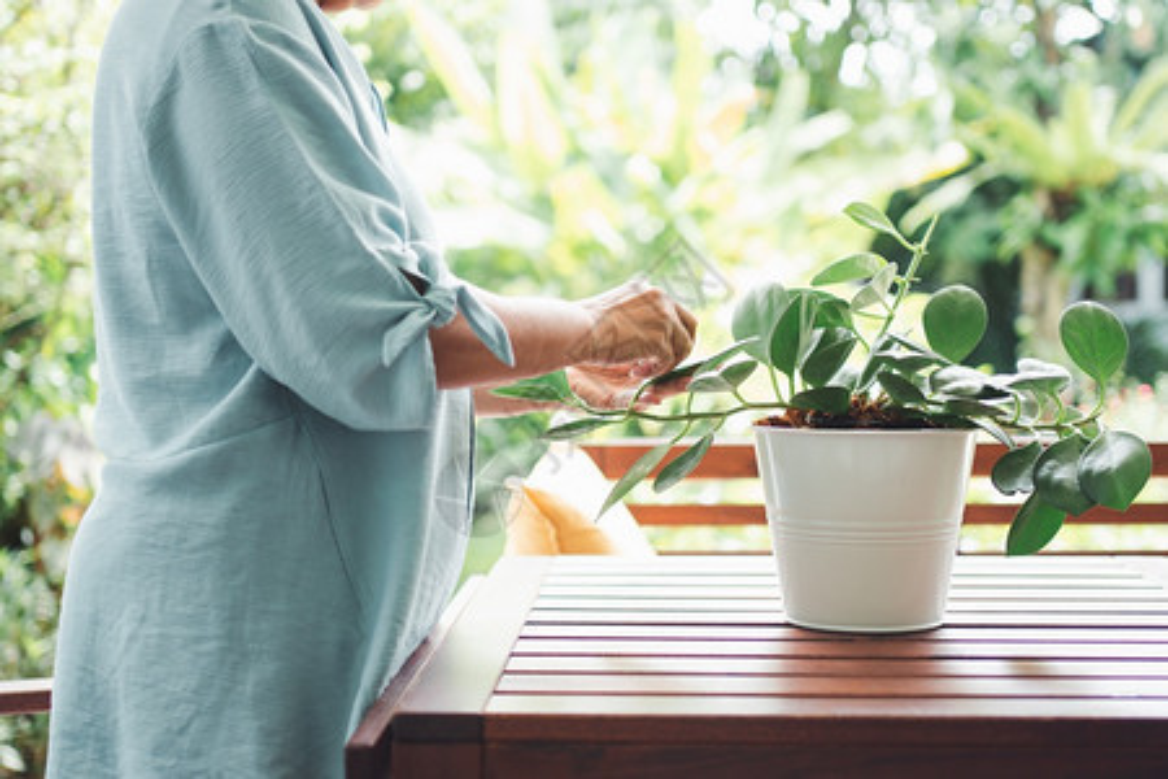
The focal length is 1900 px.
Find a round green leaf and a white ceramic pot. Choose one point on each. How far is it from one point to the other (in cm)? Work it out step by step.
Round green leaf: at (795, 333), depth ≈ 144.5 cm
White ceramic pot: at (865, 523), depth ≈ 146.0 cm
Gap across the image ≈ 15.5 cm
Depth gap = 146.0 - 144.5 = 1.5 cm
Total distance = √(gap across the image² + depth gap²) = √(15.5² + 1.5²) = 15.6 cm
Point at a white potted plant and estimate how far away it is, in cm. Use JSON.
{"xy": [888, 432], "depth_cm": 143.8}
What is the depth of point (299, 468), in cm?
139.5
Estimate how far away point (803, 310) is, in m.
1.448
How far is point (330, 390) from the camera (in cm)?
131.4
